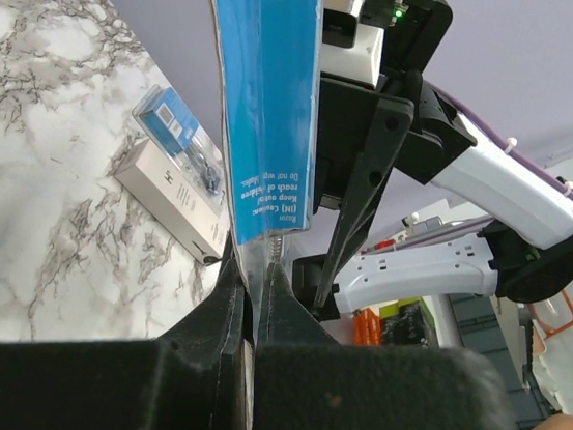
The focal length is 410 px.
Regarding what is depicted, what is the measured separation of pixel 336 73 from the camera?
0.759ft

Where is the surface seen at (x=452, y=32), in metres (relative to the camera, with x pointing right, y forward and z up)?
(0.258, 0.636, 0.284)

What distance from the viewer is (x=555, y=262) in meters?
0.434

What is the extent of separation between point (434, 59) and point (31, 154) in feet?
1.950

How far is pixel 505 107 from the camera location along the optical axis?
0.721 meters

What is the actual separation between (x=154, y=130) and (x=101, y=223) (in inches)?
6.94

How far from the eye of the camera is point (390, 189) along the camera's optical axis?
83.8cm

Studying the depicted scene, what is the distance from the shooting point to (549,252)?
0.435m

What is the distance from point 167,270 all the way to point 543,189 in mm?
408

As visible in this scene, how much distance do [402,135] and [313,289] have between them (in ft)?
1.067

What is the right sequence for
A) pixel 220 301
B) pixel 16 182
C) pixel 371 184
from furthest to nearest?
pixel 16 182, pixel 371 184, pixel 220 301

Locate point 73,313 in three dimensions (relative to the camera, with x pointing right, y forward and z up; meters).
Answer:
(-0.185, 0.344, -0.085)

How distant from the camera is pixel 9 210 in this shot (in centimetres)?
32.3

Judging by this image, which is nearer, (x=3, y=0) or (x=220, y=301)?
(x=220, y=301)

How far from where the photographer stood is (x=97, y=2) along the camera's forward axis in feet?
1.743

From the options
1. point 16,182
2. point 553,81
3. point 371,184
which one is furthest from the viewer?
point 553,81

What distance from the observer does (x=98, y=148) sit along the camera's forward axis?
44.2 cm

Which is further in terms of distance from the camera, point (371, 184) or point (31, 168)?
point (31, 168)

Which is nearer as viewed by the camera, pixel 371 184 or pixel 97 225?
pixel 371 184

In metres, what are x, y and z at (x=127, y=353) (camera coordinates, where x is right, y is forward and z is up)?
(-0.013, 0.033, -0.011)

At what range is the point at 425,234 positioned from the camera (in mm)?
830

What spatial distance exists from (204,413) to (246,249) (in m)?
0.059

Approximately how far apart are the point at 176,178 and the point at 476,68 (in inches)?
20.55
